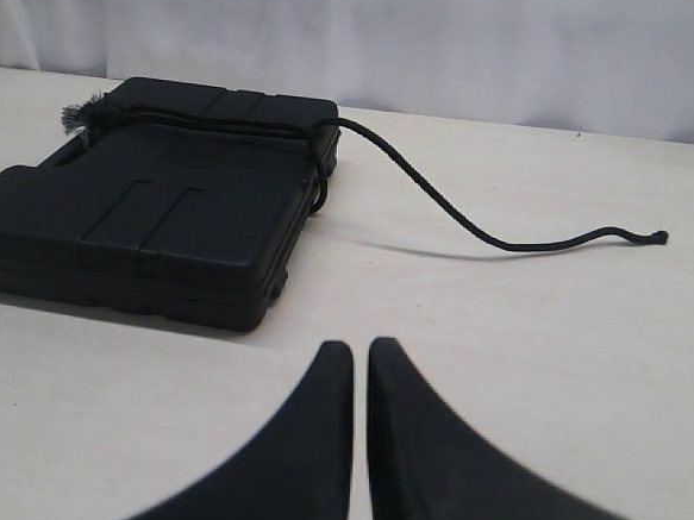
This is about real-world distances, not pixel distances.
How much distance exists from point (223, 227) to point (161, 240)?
1.52 inches

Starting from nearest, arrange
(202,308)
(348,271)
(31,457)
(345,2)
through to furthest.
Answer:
1. (31,457)
2. (202,308)
3. (348,271)
4. (345,2)

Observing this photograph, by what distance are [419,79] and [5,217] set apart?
1.552 feet

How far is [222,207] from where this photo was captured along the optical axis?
39.0 centimetres

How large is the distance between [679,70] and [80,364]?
25.26 inches

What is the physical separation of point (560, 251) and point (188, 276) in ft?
0.98

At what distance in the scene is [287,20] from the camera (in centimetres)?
67.0

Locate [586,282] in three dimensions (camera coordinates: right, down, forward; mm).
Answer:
(181, 17, 450)

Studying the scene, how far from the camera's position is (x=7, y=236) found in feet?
1.17

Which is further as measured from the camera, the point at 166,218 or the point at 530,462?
the point at 166,218

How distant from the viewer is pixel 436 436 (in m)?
0.08

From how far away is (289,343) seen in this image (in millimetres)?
376

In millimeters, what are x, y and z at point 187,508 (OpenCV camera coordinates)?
(-16, 26, 62)

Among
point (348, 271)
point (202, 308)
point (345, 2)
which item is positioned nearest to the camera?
point (202, 308)

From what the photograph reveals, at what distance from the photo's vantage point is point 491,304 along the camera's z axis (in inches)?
16.62

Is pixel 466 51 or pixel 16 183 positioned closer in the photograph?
pixel 16 183

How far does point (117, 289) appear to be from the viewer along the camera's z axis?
368 millimetres

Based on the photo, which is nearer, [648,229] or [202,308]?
[202,308]

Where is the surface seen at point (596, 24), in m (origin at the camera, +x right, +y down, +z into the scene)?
(0.262, -0.248, 0.619)

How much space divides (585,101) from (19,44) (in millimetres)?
681

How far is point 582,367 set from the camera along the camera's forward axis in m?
0.38

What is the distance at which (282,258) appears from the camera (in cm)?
39.8

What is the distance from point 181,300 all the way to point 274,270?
0.199 ft
